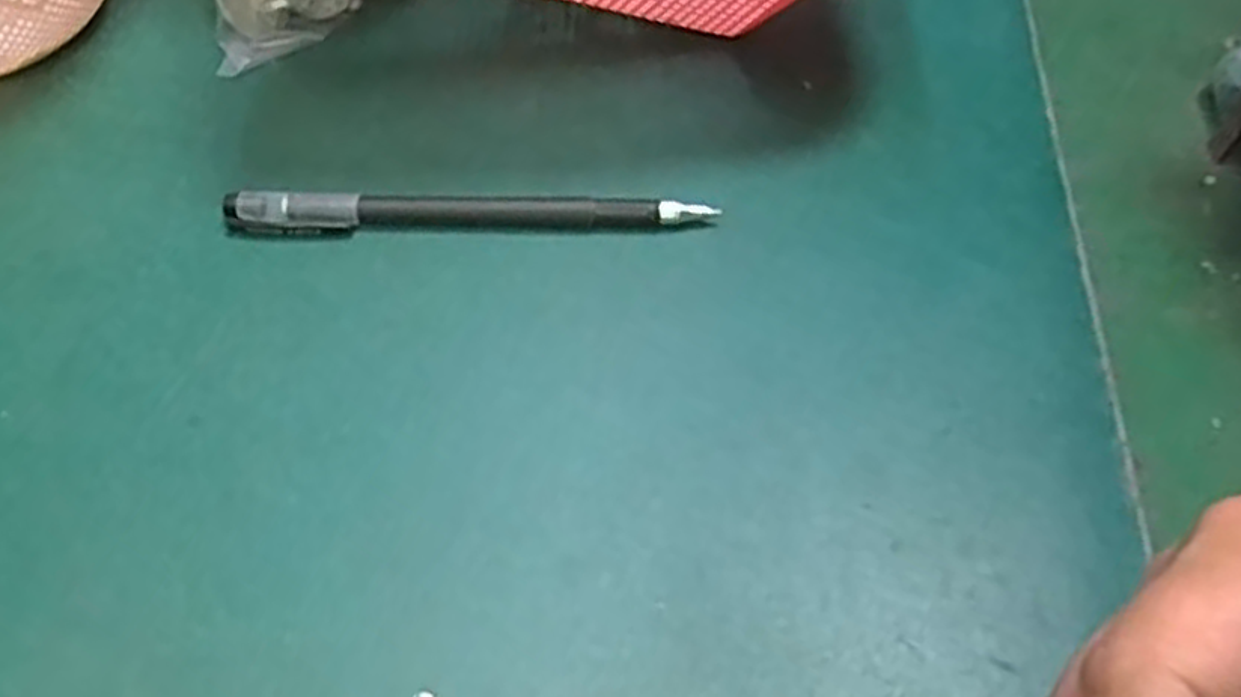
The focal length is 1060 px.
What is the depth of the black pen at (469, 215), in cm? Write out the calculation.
Edges: (220, 212), (722, 212)
Real size across the line of sight ≈ 15.9 cm
Apparent size = 722 - 220 = 502 px
Depth = focal length × real size / apparent size = 1060 × 15.9 / 502 = 33.6 cm
